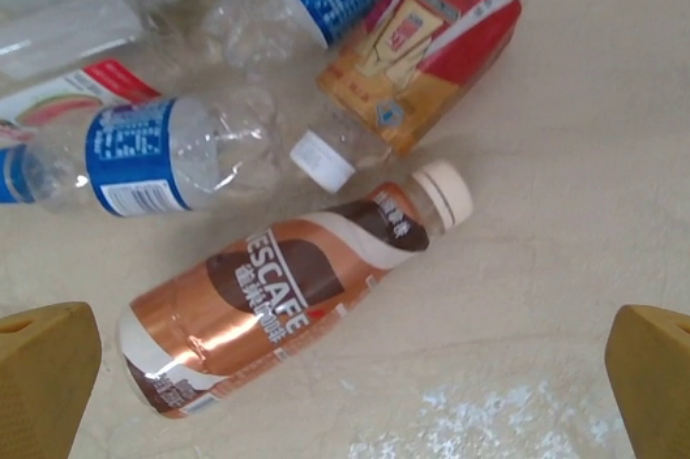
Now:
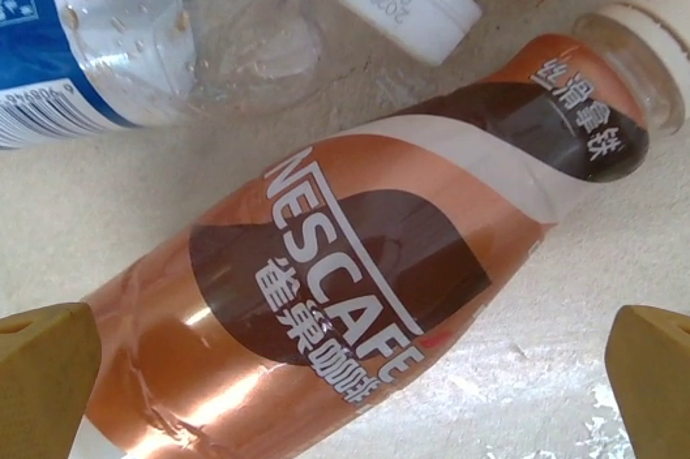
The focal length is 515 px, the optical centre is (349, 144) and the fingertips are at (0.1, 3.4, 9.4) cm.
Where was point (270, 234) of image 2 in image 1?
[244, 255]
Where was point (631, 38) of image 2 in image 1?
[420, 187]
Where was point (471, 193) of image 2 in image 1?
[342, 249]
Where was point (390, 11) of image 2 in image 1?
[310, 165]
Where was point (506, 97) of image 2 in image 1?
[363, 208]
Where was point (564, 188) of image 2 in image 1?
[386, 253]
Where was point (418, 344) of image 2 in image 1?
[305, 313]
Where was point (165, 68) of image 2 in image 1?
[208, 180]
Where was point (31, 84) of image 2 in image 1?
[149, 180]
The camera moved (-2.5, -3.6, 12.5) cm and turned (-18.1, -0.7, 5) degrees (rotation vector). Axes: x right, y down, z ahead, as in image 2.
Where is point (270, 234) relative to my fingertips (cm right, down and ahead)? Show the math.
Same point in image 1: (244, 255)
Lens distortion: small
With the camera's turn undone = (244, 255) rotated by (18.1, 0.7, -5) degrees = (255, 99)
Parallax in y = 99 - 234 = -135 px
Pixels from centre = 99 - 144 = -45 px
Depth = (focal length * move down - pixels from centre * move ahead) / parallax = (515 * (-3.6) - (-45) * 12.5) / (-135) = (-1854 - (-562.5)) / (-135) = -1291.5 / (-135) = 9.6 cm
Right of the camera = (x - centre x) * depth / focal length = (270 - 349) * 9.6 / 515 = -1.5 cm
Down from the camera = (y - centre y) * depth / focal length = (234 - 144) * 9.6 / 515 = 1.7 cm
Offset = (right, down, depth) - fingertips = (-1.5, 1.7, 9.6) - (0.1, 3.4, 9.4) = (-1.6, -1.7, 0.2) cm
If I closed now, would that point be between the fingertips? maybe
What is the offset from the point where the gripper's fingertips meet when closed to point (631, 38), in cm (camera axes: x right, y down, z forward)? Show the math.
Same point in image 1: (420, 187)
Lens distortion: small
With the camera's turn undone = (420, 187) rotated by (18.1, 0.7, -5) degrees = (425, 15)
Parallax in x = 425 - 631 = -206 px
Pixels from centre = 425 - 349 = 76 px
Depth = (focal length * move right - pixels from centre * move ahead) / parallax = (515 * (-2.5) - 76 * 12.5) / (-206) = (-1287.5 - 950) / (-206) = -2237.5 / (-206) = 10.9 cm
Right of the camera = (x - centre x) * depth / focal length = (631 - 349) * 10.9 / 515 = 6.0 cm
Down from the camera = (y - centre y) * depth / focal length = (38 - 144) * 10.9 / 515 = -2.2 cm
Offset = (right, down, depth) - fingertips = (6.0, -2.2, 10.9) - (0.1, 3.4, 9.4) = (5.9, -5.6, 1.5) cm
If I closed now, would that point be between the fingertips? no
